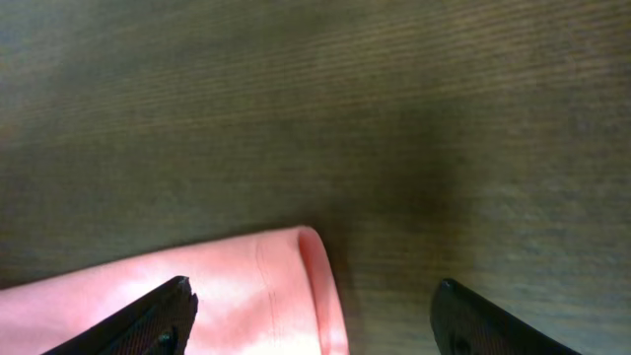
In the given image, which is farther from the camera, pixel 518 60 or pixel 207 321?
pixel 207 321

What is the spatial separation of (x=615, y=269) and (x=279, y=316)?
119mm

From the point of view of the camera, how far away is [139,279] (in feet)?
0.520

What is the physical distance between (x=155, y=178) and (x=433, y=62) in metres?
0.140

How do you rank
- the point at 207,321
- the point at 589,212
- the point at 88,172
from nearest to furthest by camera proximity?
the point at 589,212 < the point at 207,321 < the point at 88,172

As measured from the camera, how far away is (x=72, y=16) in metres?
0.193

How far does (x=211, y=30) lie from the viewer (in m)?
0.159

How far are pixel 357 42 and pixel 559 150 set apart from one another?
0.086 m

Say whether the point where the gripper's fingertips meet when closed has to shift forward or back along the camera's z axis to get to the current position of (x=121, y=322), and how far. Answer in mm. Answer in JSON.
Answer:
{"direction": "back", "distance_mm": 31}

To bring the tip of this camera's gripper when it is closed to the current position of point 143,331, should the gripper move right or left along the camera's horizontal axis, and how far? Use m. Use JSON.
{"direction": "left", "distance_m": 0.036}

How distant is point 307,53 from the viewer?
0.142m

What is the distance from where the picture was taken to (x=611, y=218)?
103 mm

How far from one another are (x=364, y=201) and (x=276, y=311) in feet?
0.194

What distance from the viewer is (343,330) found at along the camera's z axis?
126mm

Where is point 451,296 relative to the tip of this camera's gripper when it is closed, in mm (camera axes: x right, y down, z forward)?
(37, -3, -11)

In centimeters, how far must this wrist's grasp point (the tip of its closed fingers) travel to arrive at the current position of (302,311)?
4.2

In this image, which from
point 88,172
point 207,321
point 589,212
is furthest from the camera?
point 88,172

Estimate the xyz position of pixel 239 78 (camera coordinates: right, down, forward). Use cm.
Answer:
(-3.5, -4.7, 15.2)

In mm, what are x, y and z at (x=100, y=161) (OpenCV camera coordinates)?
(-117, -8, 175)

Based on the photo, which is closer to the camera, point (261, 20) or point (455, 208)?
point (455, 208)

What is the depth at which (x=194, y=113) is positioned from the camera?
0.518 feet

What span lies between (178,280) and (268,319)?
6.2 cm

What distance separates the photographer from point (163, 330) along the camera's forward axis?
0.251ft

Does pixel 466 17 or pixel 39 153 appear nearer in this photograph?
pixel 466 17

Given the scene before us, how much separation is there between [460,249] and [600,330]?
0.153ft

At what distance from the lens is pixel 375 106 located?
13.1cm

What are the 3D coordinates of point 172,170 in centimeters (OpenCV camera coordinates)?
(-7.0, -0.3, 15.9)
